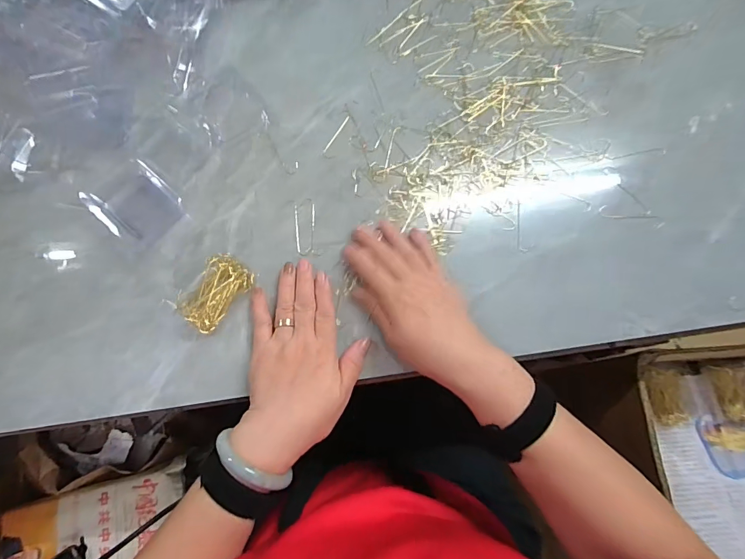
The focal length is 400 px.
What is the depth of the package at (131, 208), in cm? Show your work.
Endpoints: (105, 181), (162, 237)
Actual size ≈ 8.0 cm
Apparent size = √((162 − 105)² + (237 − 181)²) = 80 px
Distance = focal length × actual size / apparent size = 400 × 8.0 / 80 = 40.0 cm
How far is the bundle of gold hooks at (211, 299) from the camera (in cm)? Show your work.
Endpoints: (240, 262), (187, 322)
Actual size ≈ 7.7 cm
Apparent size = √((240 − 187)² + (322 − 262)²) = 80 px
Distance = focal length × actual size / apparent size = 400 × 7.7 / 80 = 38.5 cm
